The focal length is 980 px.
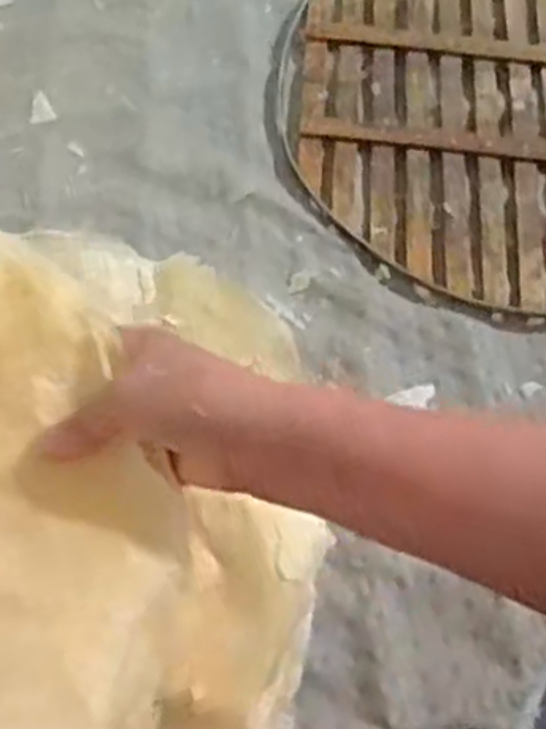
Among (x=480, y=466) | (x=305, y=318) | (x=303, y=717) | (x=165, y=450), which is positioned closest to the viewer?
(x=480, y=466)

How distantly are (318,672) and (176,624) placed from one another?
3.53 inches

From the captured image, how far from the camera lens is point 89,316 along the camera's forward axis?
50.0 cm

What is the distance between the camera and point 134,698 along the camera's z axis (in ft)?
1.509

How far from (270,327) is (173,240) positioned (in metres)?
0.118

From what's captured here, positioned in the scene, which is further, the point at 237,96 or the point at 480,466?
the point at 237,96

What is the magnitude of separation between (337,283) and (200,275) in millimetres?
100

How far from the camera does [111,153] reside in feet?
2.526

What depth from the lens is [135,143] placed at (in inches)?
30.44

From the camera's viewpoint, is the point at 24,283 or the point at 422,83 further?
the point at 422,83

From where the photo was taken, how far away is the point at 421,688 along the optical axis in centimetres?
58.7

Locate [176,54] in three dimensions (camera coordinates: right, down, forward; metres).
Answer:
(-0.080, -0.259, 0.812)

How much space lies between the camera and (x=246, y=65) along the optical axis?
805 mm

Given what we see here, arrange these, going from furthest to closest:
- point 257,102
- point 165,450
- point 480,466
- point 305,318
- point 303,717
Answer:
1. point 257,102
2. point 305,318
3. point 303,717
4. point 165,450
5. point 480,466

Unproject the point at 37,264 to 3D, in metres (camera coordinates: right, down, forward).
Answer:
(-0.120, -0.051, 0.498)

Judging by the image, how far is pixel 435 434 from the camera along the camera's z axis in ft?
1.378

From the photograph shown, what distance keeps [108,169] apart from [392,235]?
228 mm

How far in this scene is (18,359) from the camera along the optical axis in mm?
497

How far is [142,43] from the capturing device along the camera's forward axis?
817mm

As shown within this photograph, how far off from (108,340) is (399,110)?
38.7cm

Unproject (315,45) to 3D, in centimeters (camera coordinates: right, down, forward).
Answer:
(3.5, -26.4, 79.9)

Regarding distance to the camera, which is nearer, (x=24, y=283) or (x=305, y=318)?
(x=24, y=283)
